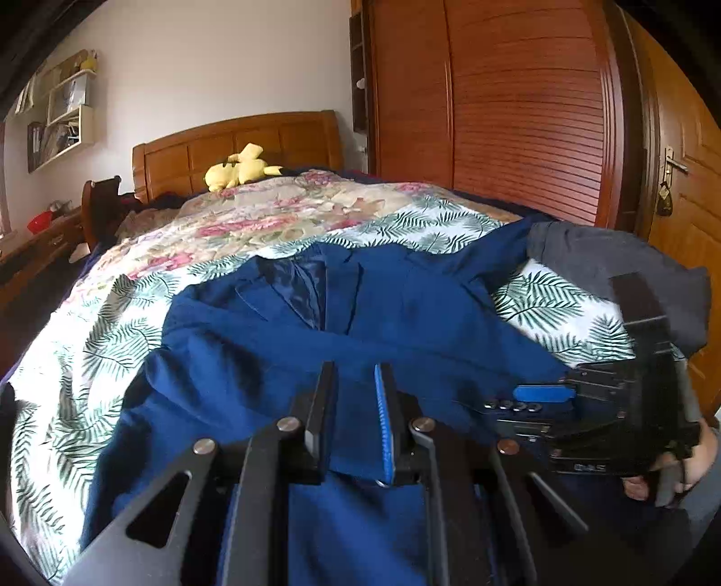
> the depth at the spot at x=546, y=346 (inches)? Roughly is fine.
approximately 11in
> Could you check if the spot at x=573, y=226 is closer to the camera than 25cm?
no
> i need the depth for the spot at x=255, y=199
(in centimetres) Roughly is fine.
approximately 127cm
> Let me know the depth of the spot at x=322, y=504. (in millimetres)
approximately 140mm
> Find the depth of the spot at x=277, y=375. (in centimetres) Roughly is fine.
approximately 26cm
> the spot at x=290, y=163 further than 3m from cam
no
